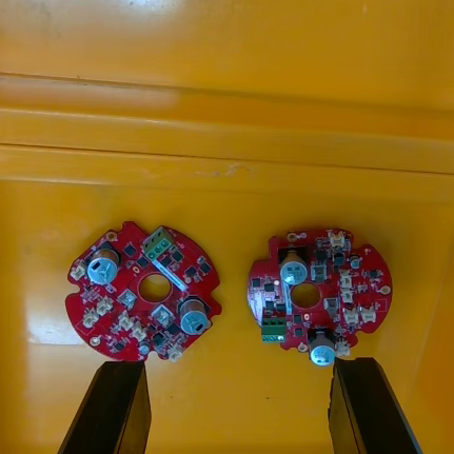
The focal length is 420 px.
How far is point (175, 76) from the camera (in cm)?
22.4
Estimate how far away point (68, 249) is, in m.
0.25
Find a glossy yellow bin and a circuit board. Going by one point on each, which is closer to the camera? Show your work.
Glossy yellow bin: pixel (229, 53), depth ≈ 22.2 cm
Circuit board: pixel (110, 308), depth ≈ 25.0 cm
Depths: 22.2 < 25.0
Answer: glossy yellow bin
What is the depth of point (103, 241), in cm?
24.3
